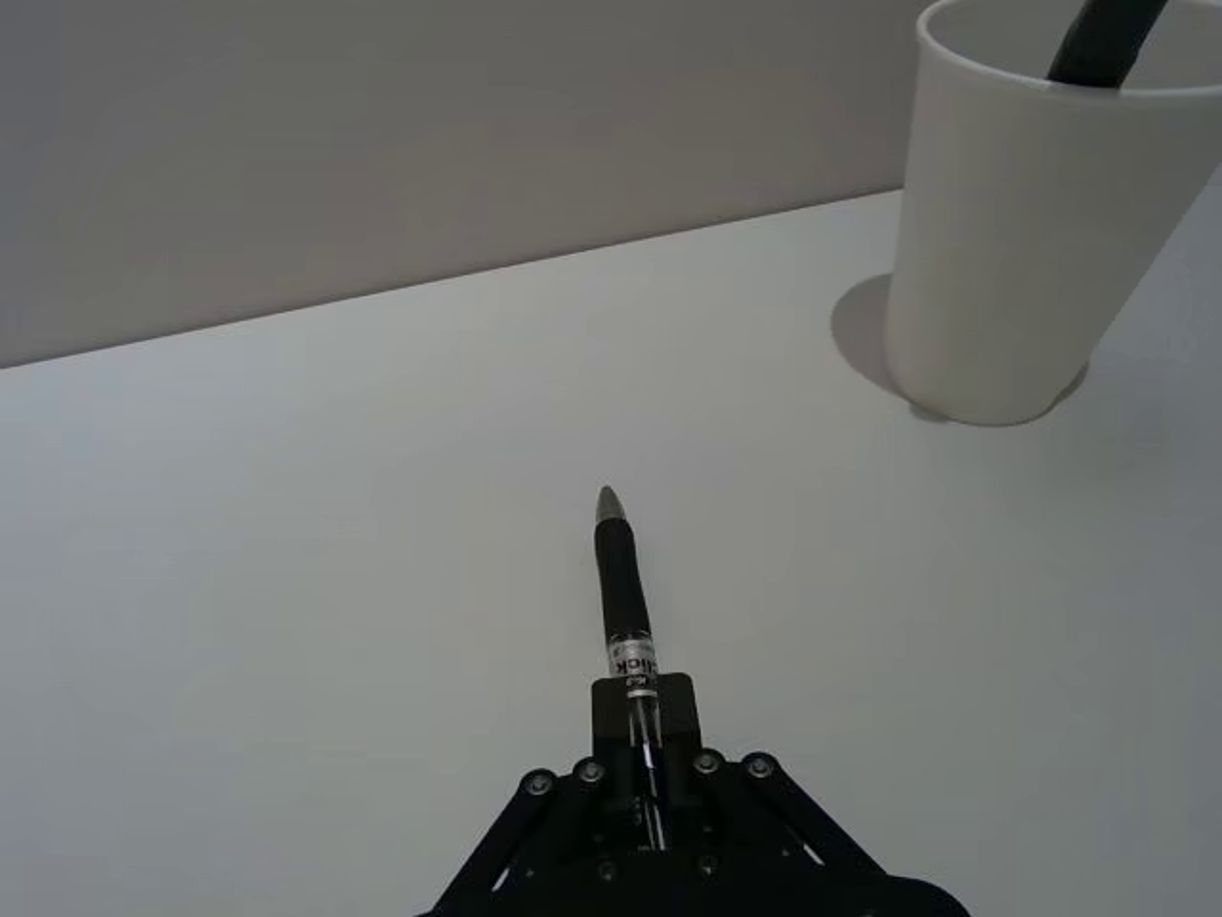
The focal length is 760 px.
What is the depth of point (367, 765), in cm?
17.6
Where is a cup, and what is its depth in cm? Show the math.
Location: (1022, 230)
Edges: (905, 160), (1169, 236)
Apparent span = sqrt((1169 - 905)^2 + (236 - 160)^2) = 275 px
Actual span: about 6.8 cm
Depth = focal length * actual span / apparent span = 760 * 6.8 / 275 = 18.8 cm
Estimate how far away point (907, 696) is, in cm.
18.2
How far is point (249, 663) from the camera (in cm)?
19.3
